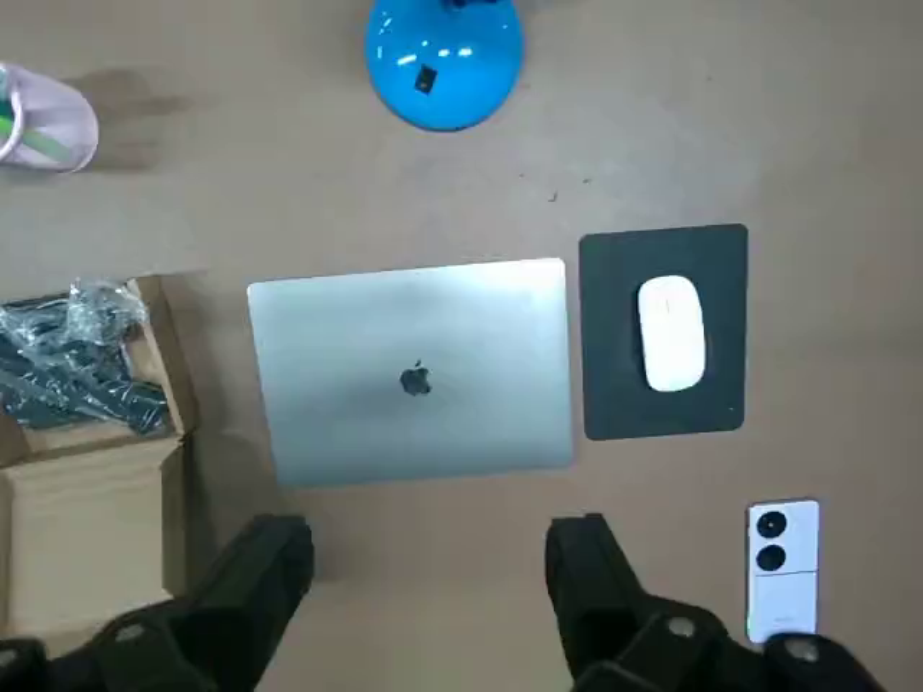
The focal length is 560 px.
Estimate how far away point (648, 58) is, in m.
0.501
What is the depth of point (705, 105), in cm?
50.9
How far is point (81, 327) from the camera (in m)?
0.474
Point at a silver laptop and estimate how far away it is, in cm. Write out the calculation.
Pixel: (414, 374)
Edges: (263, 387), (569, 361)
Apparent size = √((569 - 263)² + (387 - 361)²) = 307 px
Actual size ≈ 30.7 cm
Depth = focal length · actual size / apparent size = 560 · 30.7 / 307 = 56.0 cm
